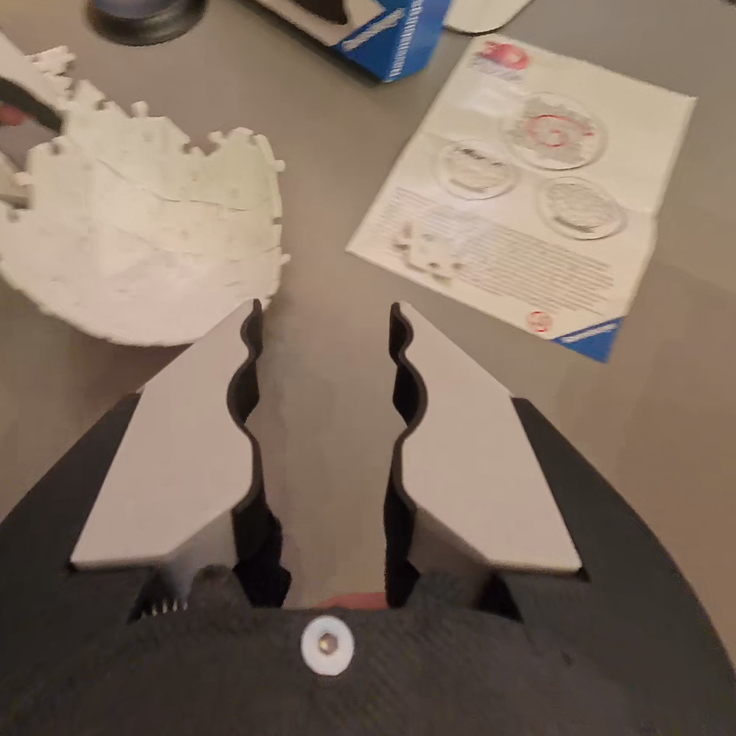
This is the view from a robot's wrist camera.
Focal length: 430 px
closest to cam between the surface at (207, 112) and the surface at (487, 341)?
The surface at (487, 341).

Pick the nearer of the surface at (212, 371) and the surface at (571, 75).
The surface at (212, 371).

Can you tell how far the surface at (477, 407) is from the camera?
9.3 centimetres.

